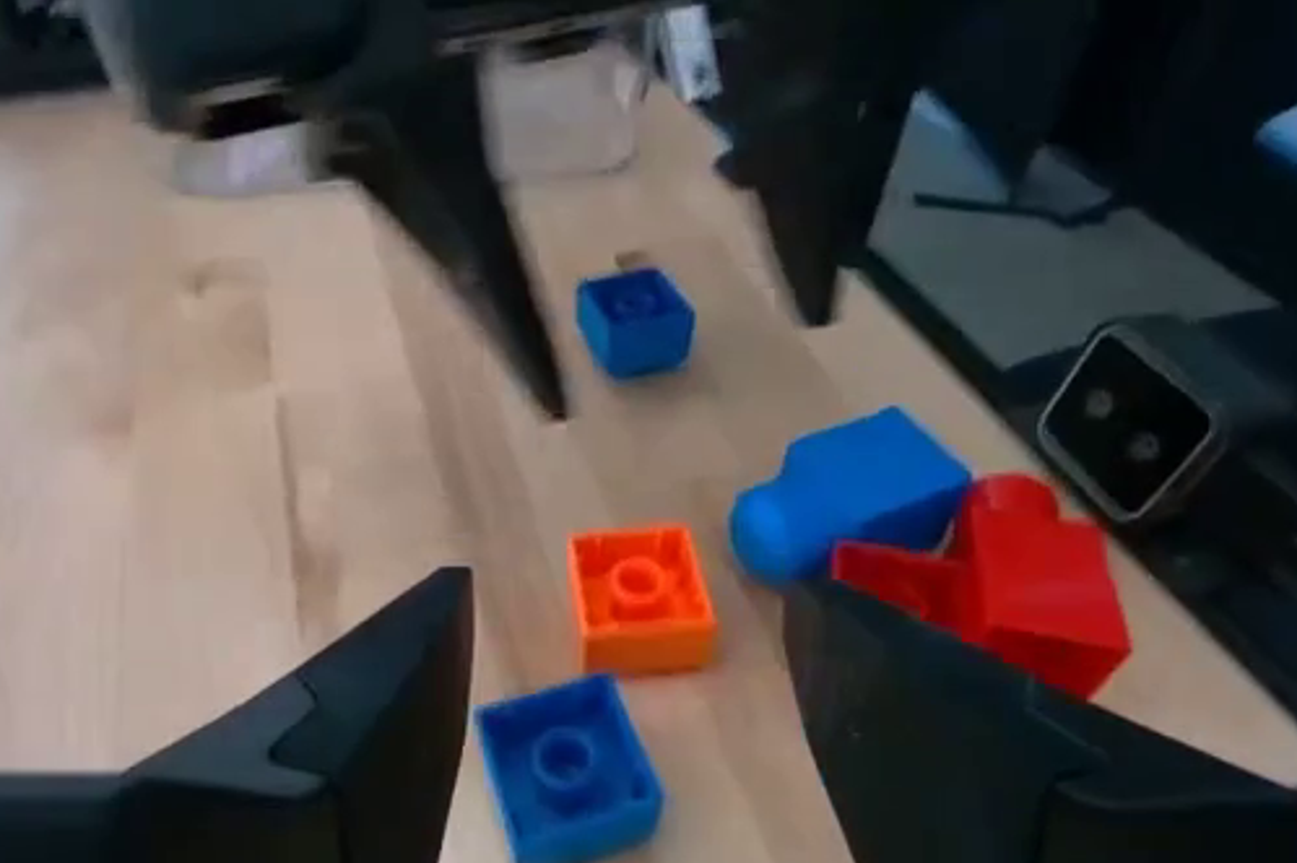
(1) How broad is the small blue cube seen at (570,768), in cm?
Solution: About 3.3 centimeters
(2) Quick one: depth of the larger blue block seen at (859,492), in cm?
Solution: About 22.0 centimeters
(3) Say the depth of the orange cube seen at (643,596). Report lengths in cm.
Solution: About 21.6 centimeters
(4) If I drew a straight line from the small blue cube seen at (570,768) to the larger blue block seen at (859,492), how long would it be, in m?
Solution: About 0.103 meters
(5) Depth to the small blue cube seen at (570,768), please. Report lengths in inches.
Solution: About 7.2 inches
